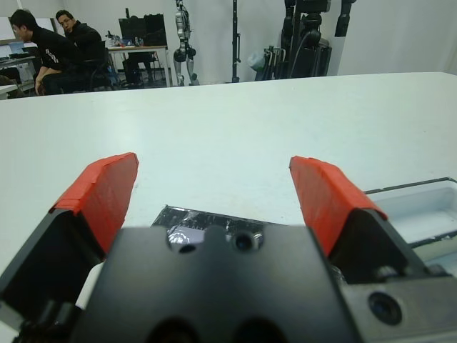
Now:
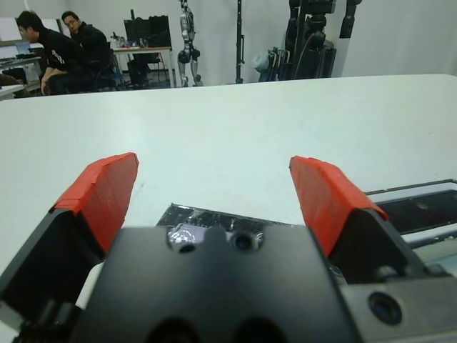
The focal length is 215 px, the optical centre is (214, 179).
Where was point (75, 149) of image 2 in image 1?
[70, 150]
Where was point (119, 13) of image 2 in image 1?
[114, 12]
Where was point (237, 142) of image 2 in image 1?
[234, 142]
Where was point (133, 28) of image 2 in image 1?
[128, 27]
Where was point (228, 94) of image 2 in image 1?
[225, 93]
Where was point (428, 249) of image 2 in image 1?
[427, 248]
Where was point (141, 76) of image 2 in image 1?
[137, 75]
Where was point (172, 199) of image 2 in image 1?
[167, 200]
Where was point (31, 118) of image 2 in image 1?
[25, 119]
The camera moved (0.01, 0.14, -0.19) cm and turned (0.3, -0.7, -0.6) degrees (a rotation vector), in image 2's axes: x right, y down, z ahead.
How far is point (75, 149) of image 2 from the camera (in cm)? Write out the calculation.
Match in image 1: (70, 150)
Lens distortion: small
Corrected for the turn = (70, 150) rotated by (-0.3, 0.7, 0.6) degrees = (74, 150)
Parallax in x = 74 - 75 = -1 px, too small to triangulate
Estimated depth ~ 29.4 cm
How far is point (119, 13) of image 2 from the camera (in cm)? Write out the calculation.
Match in image 1: (114, 12)
Lens distortion: small
Corrected for the turn = (114, 12) rotated by (-0.3, 0.7, 0.6) degrees = (119, 14)
Parallax in y = 14 - 13 = 1 px, too small to triangulate
Estimated depth ~ 277.2 cm
